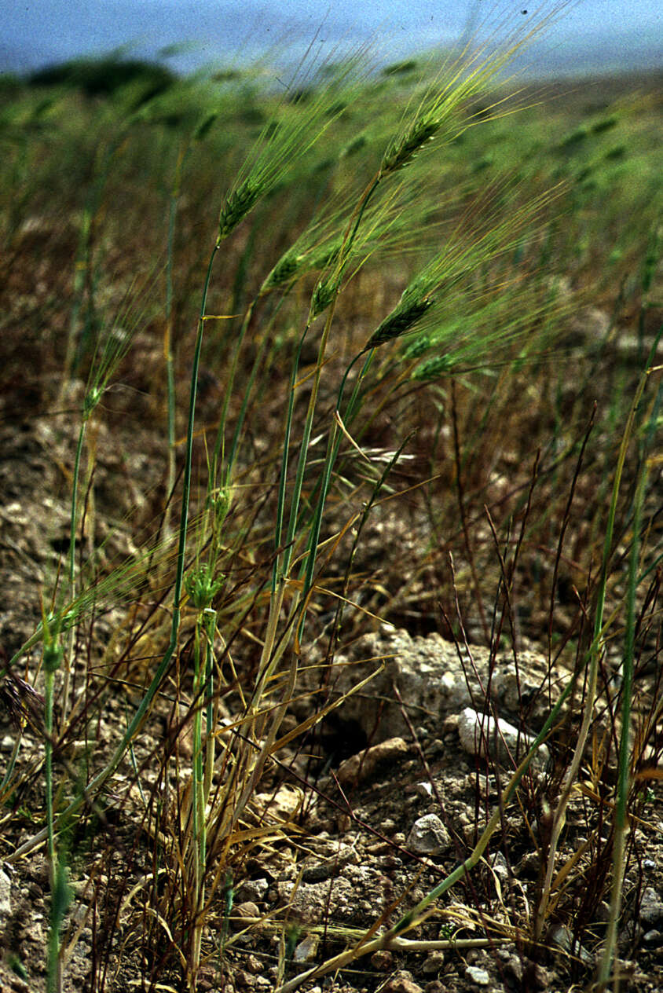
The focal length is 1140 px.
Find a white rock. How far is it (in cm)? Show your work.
Pixel: (494, 737)
Edge pixels: (459, 725), (549, 756)
Size in pixels = √((549 − 459)² + (756 − 725)²) = 95 px
Real size ≈ 7.8 cm
Distance = focal length × real size / size in pixels = 1140 × 7.8 / 95 = 93.6 cm
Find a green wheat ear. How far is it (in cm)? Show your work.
Pixel: (238, 207)
Edge pixels: (218, 237), (254, 184)
Size in pixels = √((254 − 218)² + (237 − 184)²) = 64 px
Real size ≈ 4.2 cm
Distance = focal length × real size / size in pixels = 1140 × 4.2 / 64 = 74.8 cm
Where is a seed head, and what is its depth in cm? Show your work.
Pixel: (399, 320)
Edge pixels: (364, 349), (432, 297)
Size in pixels = √((432 − 364)² + (349 − 297)²) = 86 px
Real size ≈ 5.7 cm
Distance = focal length × real size / size in pixels = 1140 × 5.7 / 86 = 75.6 cm
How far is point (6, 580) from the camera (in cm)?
119.8
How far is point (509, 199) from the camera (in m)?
0.805
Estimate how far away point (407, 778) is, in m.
0.941
